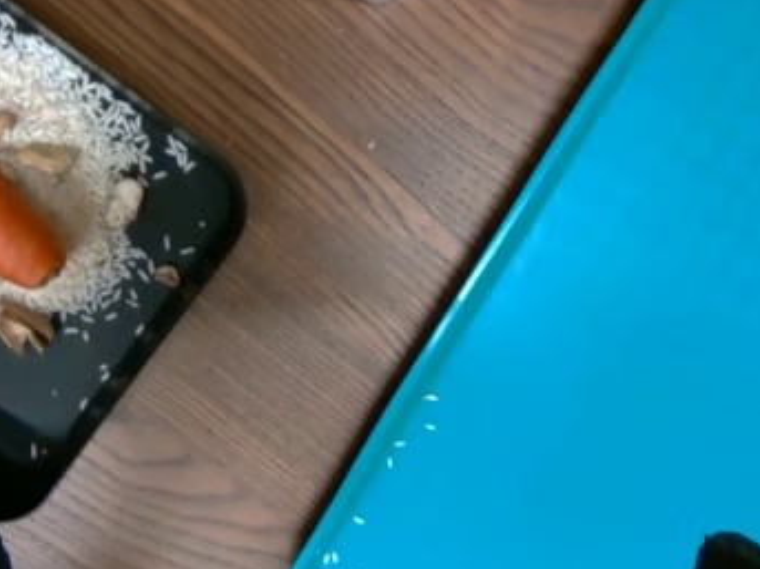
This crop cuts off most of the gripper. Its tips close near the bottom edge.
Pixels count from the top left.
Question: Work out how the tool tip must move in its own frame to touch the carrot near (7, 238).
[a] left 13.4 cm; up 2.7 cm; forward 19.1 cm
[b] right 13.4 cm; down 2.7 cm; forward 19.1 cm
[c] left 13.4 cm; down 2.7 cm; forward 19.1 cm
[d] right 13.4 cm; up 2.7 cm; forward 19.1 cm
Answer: [c] left 13.4 cm; down 2.7 cm; forward 19.1 cm

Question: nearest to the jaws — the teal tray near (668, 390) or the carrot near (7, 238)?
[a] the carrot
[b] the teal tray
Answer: [a] the carrot

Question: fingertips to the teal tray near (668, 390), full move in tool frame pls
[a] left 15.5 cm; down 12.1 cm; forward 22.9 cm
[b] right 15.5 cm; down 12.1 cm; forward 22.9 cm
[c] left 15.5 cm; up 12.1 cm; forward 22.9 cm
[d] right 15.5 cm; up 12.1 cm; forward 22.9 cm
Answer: [b] right 15.5 cm; down 12.1 cm; forward 22.9 cm

